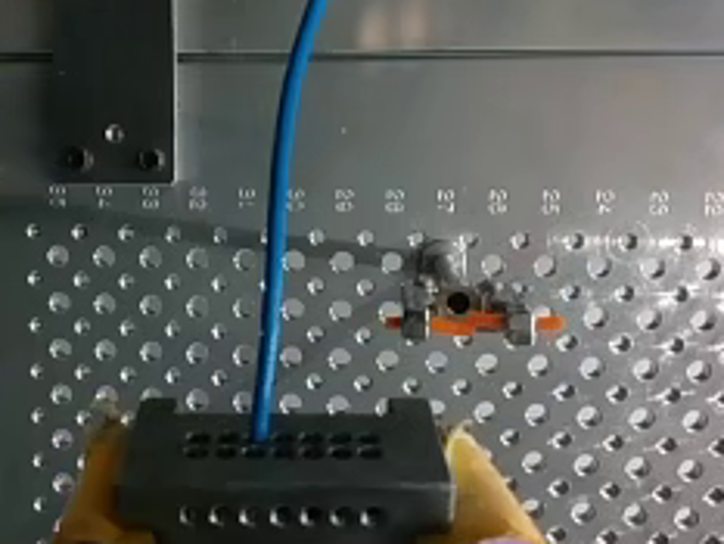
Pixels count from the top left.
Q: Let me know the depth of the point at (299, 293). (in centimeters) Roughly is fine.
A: 38 centimeters
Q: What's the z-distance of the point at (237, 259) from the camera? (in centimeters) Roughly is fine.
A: 38 centimeters
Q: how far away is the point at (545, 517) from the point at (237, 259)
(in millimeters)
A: 165 millimeters
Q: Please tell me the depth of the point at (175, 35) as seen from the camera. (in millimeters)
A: 373 millimeters
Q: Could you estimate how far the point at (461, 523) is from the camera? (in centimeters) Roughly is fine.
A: 12 centimeters
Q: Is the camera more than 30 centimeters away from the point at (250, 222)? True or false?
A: true
